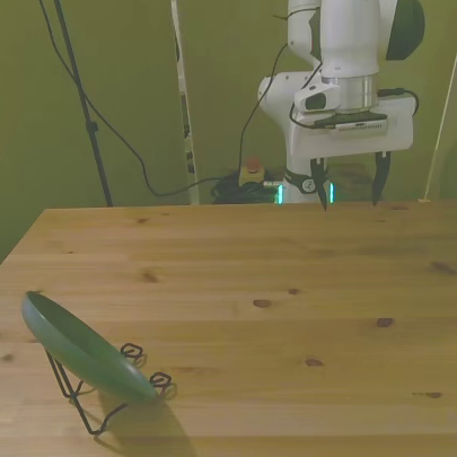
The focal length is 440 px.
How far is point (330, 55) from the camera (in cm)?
63.4
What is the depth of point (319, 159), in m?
0.72
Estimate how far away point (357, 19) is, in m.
0.59
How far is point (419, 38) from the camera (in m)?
0.69
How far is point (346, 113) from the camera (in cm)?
66.7
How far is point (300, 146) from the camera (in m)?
0.70
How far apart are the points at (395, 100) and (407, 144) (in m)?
0.07
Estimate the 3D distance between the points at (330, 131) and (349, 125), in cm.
3.1
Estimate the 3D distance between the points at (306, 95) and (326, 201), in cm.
18.2
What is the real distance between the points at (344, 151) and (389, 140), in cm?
7.2
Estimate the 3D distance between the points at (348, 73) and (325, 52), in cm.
4.7
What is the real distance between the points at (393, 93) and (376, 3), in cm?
13.3
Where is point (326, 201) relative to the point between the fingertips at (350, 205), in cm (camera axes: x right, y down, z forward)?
-4.4, -0.7, -1.5
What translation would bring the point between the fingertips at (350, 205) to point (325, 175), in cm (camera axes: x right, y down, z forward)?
-5.1, -4.8, -3.6
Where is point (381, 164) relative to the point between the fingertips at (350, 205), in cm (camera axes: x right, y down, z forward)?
4.0, -6.5, -4.8
